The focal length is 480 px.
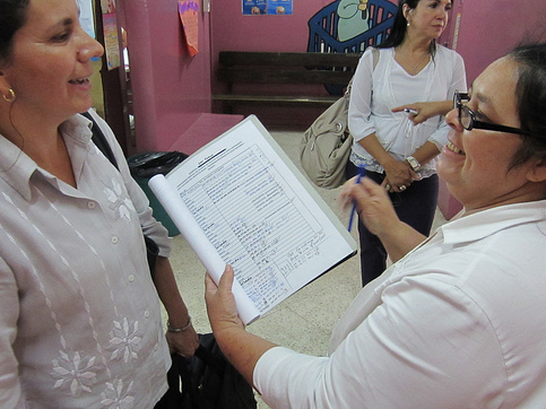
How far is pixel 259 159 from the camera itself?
1135mm

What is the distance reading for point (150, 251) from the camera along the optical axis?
4.08 feet

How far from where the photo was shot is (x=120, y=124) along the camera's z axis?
3670mm

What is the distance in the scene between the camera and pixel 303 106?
6.21m

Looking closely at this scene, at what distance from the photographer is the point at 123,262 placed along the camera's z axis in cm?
97

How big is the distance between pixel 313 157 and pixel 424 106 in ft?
1.91

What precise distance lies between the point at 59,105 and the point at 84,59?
10cm

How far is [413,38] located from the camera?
216cm

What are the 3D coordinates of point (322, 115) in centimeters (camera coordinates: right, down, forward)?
(25, -46, 247)

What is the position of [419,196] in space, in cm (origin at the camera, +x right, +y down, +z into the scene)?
(67, -4, 221)

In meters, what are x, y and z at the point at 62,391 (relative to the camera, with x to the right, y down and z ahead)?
(-0.41, 0.37, 0.91)

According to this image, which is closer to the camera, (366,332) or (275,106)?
(366,332)

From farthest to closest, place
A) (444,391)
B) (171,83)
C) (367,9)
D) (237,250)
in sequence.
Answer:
(367,9) → (171,83) → (237,250) → (444,391)

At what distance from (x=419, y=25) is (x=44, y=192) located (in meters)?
1.82

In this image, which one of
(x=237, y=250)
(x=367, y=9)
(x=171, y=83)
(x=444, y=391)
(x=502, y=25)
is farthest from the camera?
(x=367, y=9)

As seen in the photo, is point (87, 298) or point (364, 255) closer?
point (87, 298)

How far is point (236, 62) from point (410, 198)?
4442mm

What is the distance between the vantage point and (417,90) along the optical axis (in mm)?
2120

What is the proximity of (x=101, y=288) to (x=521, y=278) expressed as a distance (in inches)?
28.5

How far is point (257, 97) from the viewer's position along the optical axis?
20.0ft

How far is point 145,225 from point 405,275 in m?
0.71

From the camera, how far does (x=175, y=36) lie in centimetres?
401

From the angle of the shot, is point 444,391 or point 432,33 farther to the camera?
point 432,33
